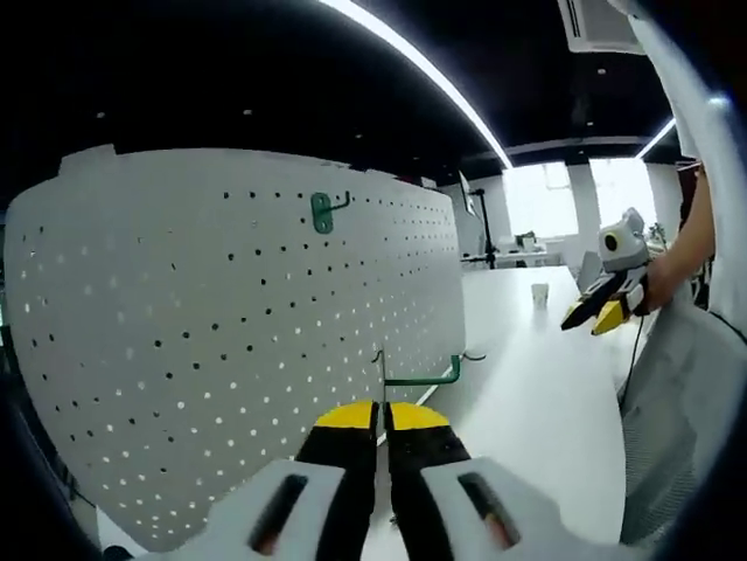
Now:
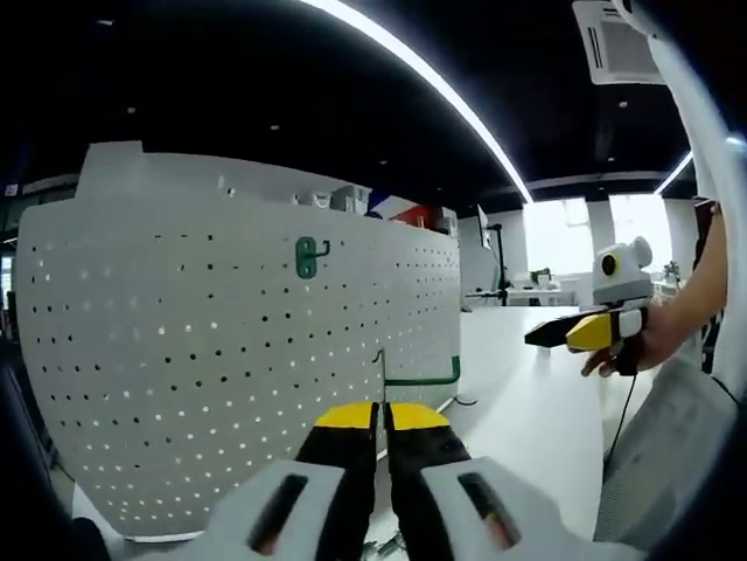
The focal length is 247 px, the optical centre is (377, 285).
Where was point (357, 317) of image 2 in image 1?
[373, 272]
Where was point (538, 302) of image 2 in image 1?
[525, 264]
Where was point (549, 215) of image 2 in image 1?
[529, 179]
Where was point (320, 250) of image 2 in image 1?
[336, 203]
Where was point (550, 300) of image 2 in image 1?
[536, 262]
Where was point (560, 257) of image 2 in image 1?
[543, 219]
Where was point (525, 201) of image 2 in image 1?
[505, 167]
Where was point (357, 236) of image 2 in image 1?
[365, 192]
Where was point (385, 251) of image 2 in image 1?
[391, 208]
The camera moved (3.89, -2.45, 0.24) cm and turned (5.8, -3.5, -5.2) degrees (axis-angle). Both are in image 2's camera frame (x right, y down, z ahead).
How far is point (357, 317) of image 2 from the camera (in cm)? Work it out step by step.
In image 1: (373, 272)
Lens distortion: small
Without the rotation = (373, 272) rotated by (-5.8, 3.5, 5.2) degrees = (388, 297)
Parallax in x = 388 − 357 = 31 px
Pixels from centre = 388 − 377 = 11 px
Depth = (focal length × move right − pixels from centre × move ahead) ÷ parallax = (247 × 3.89 − 11 × 0.24) ÷ 31 = (960.83 − 2.64) ÷ 31 = 958.19 ÷ 31 = 30.9 cm
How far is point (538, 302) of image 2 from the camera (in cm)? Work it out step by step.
In image 1: (525, 264)
Lens distortion: too large to triangulate
Estimated depth ≈ 326.1 cm
